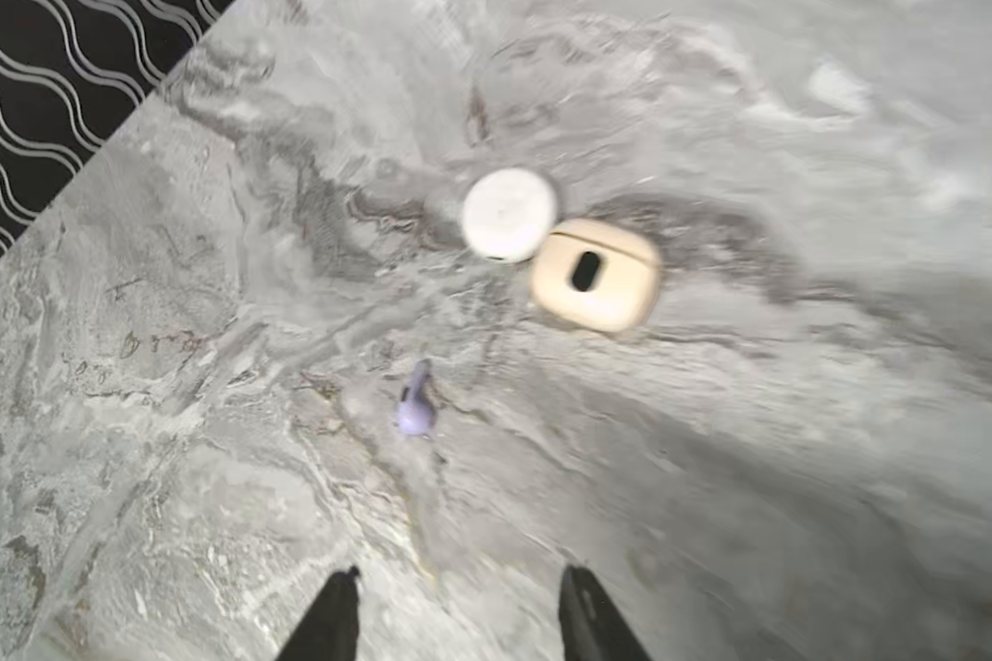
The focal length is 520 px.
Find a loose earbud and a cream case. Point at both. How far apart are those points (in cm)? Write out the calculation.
Loose earbud: at (417, 407), depth ≈ 23.4 cm
Cream case: at (595, 275), depth ≈ 22.3 cm
Gap across the image ≈ 9.5 cm
Depth gap = 23.4 - 22.3 = 1.1 cm
Straight-line distance = √(gap across the image² + depth gap²) = √(9.5² + 1.1²) = 9.6 cm
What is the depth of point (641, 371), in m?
0.22
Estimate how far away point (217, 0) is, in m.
0.52
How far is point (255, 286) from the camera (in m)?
0.31
